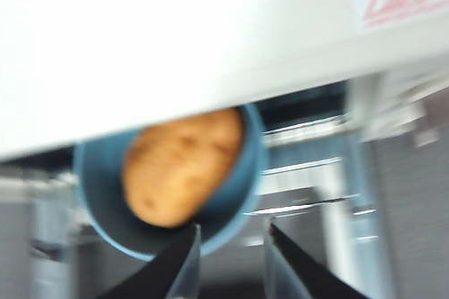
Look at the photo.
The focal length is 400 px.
Report the distance the potato at (180, 166) lies ahead of the fingertips along the gripper's heading. I need it in centimeters. 10.4
Is the potato at (180, 166) right of the gripper or left of it? left
